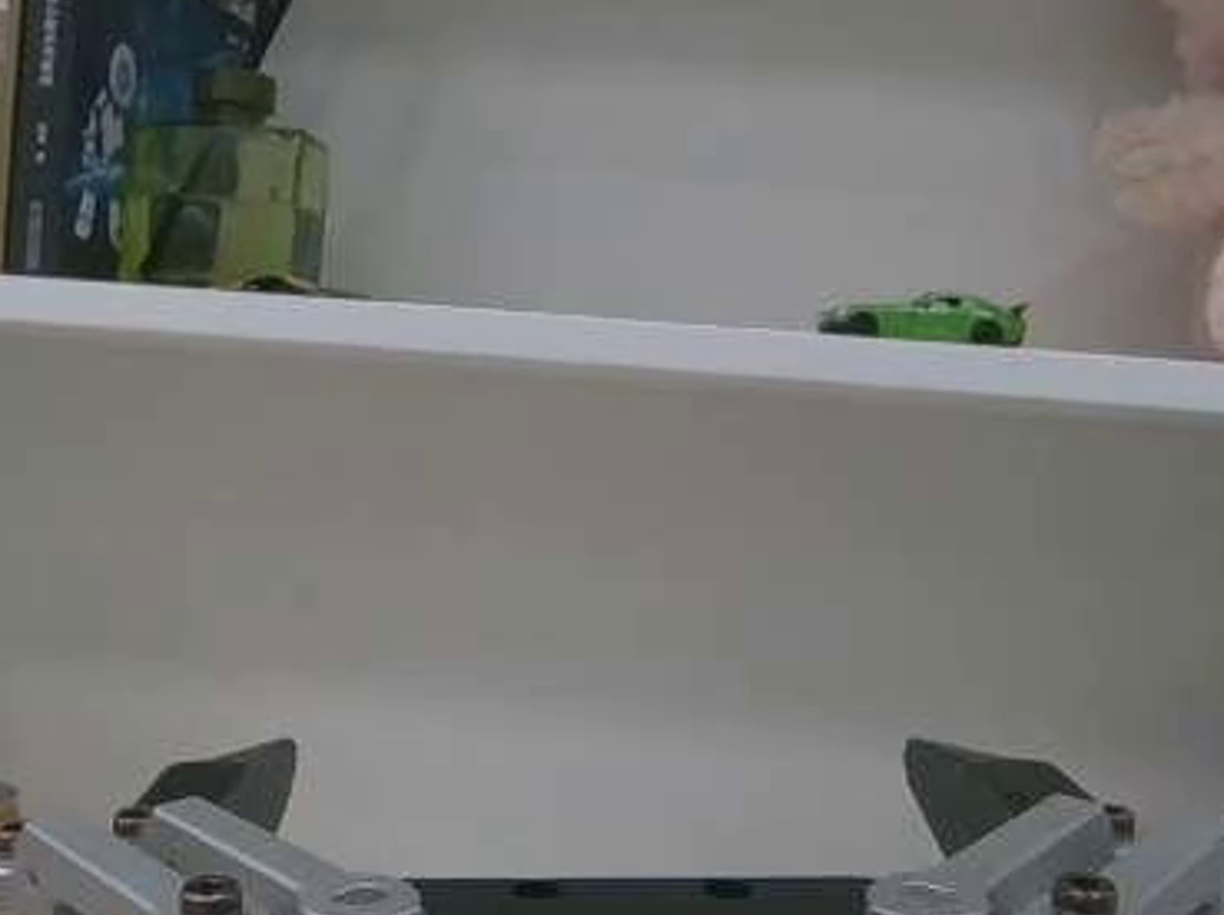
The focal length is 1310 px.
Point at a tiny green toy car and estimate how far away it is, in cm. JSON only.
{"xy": [940, 316], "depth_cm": 52.3}
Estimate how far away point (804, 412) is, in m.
0.723
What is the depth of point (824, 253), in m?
0.722
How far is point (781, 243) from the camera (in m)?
0.724
